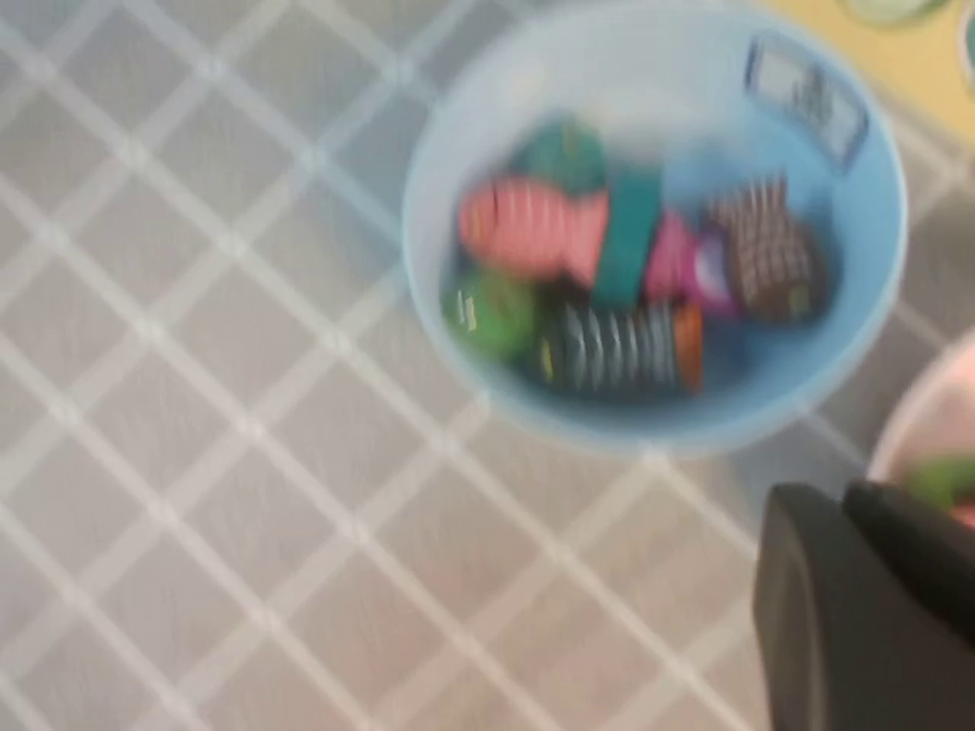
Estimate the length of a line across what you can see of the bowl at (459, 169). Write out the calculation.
Real span ≈ 11.8 cm
Opposite edges: (402, 226), (905, 226)
Span in the image = 905 - 402 = 503 px
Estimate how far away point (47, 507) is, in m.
0.292
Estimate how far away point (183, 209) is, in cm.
29.4
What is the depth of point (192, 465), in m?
0.285
